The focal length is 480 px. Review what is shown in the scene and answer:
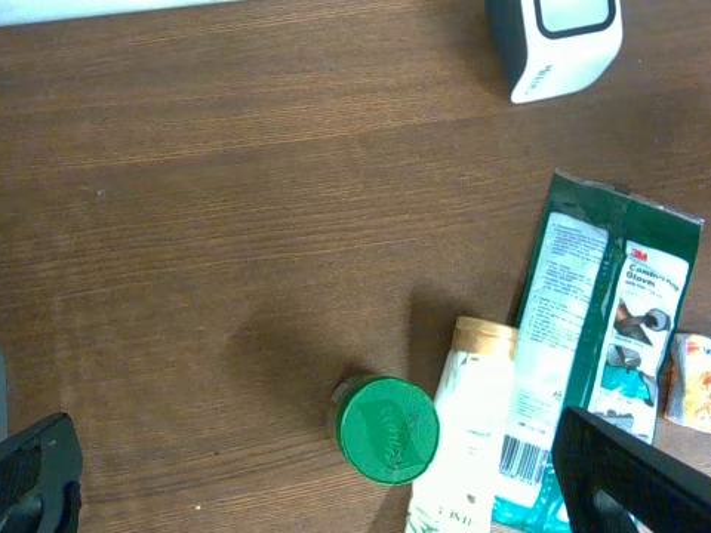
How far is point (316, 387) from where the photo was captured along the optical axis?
0.39 metres

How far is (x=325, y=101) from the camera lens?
438mm

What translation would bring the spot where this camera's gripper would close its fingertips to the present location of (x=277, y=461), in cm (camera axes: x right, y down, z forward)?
(-5.3, 11.9, 27.8)

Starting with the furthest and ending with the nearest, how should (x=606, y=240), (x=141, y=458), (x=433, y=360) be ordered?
(x=606, y=240) > (x=433, y=360) > (x=141, y=458)

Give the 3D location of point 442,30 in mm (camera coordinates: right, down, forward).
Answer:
(83, -228, 471)

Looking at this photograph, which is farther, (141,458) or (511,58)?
(511,58)

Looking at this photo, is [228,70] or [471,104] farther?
[471,104]

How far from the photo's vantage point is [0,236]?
36.9 centimetres

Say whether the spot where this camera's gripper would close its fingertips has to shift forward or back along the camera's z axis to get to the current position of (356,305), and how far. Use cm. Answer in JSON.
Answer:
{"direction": "forward", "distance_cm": 31.1}

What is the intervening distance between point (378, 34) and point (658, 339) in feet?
1.21

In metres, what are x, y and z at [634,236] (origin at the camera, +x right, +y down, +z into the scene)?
(0.248, -0.027, 0.447)

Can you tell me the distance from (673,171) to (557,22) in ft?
0.62

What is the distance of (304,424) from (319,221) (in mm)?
169

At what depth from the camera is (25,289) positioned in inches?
14.36

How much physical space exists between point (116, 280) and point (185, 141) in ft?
0.44

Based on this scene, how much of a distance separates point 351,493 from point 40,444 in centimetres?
33.8

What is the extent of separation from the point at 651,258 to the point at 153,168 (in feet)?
1.45

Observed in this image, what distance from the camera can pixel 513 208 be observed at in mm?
446

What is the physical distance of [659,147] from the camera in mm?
483

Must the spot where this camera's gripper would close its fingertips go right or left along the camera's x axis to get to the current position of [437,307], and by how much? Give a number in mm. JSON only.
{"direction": "right", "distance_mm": 77}

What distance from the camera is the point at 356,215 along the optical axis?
421 mm

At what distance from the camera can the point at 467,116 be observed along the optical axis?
457 mm

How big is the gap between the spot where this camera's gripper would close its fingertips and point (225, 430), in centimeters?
30.6

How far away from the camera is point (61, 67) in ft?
1.33

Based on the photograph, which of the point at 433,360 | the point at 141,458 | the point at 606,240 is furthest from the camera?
the point at 606,240

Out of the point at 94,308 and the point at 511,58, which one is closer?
the point at 94,308

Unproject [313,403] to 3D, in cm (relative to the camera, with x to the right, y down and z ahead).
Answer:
(-3.5, 11.0, 38.5)
